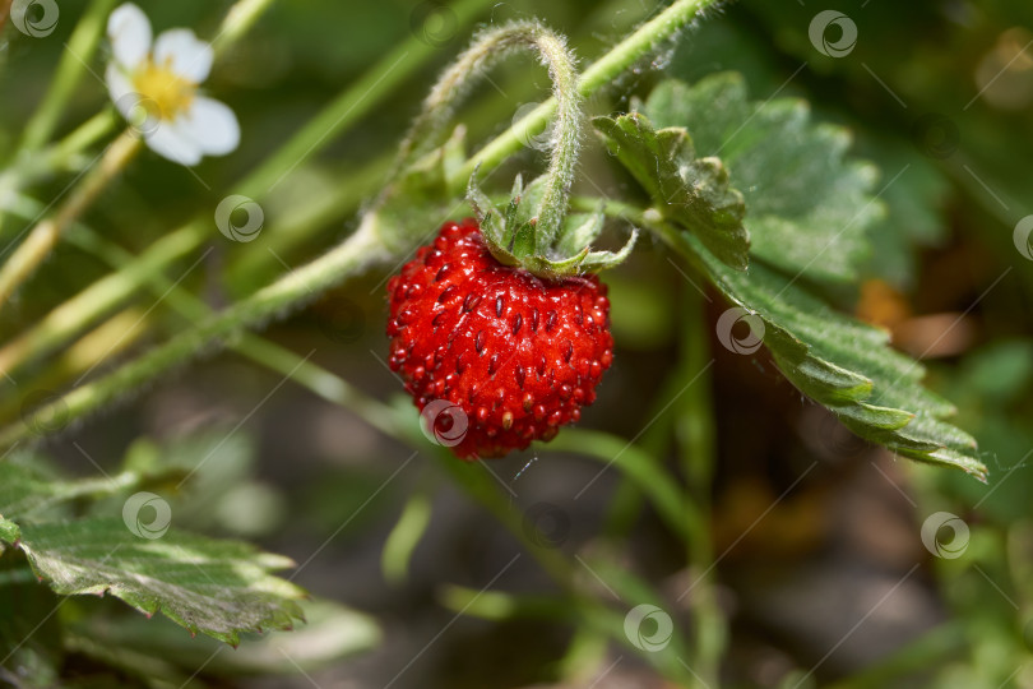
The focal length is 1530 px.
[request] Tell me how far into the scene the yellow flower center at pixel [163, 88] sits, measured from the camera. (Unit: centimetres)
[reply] About 11.3 cm.
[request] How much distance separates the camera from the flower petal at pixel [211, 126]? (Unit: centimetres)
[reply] 11.4 cm from the camera.
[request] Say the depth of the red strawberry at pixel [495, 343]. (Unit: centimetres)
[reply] It's roughly 8.7 cm from the lens.
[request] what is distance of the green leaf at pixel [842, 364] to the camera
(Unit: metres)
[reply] Somewhere near 0.095 m.
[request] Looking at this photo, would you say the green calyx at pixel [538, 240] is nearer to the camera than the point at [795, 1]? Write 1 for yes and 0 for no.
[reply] 1
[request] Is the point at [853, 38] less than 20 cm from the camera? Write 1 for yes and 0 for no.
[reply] 1
